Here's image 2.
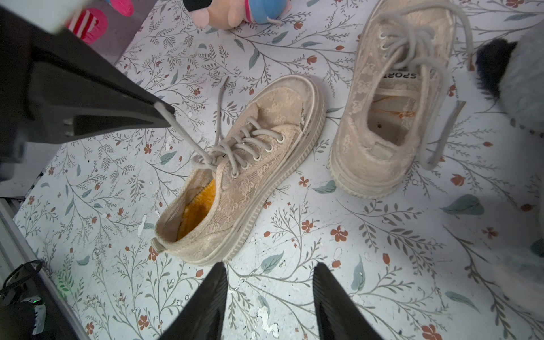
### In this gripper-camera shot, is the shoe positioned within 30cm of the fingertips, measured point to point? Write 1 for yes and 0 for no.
1

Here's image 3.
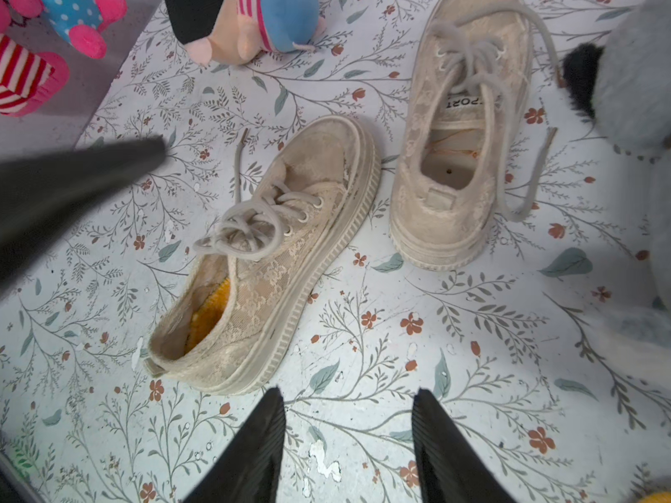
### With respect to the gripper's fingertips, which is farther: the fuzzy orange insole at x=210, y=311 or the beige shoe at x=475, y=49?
the beige shoe

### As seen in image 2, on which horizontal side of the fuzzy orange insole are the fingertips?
right

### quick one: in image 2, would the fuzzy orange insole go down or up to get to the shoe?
up

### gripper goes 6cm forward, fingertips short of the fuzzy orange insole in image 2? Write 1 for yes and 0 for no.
1

